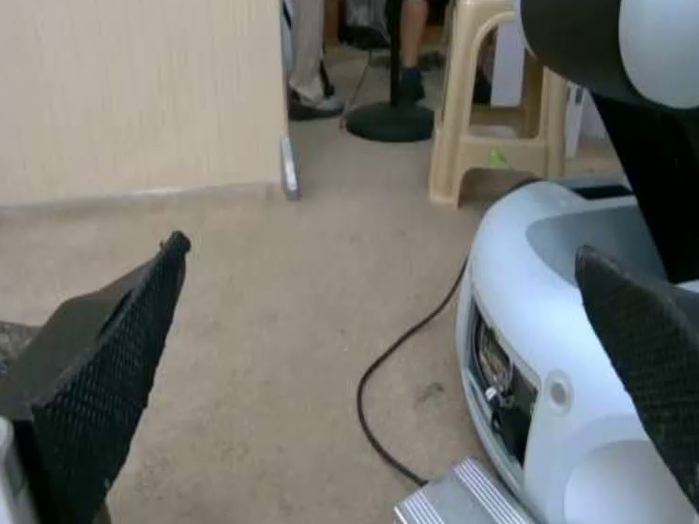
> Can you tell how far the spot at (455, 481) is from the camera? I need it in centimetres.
53.3 centimetres
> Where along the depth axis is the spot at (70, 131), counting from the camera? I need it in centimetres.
126.1 centimetres
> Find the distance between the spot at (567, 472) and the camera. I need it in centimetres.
45.3 centimetres
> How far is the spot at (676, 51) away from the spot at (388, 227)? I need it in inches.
34.0 inches
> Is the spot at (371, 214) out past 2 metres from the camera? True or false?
False
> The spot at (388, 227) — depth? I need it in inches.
47.1 inches
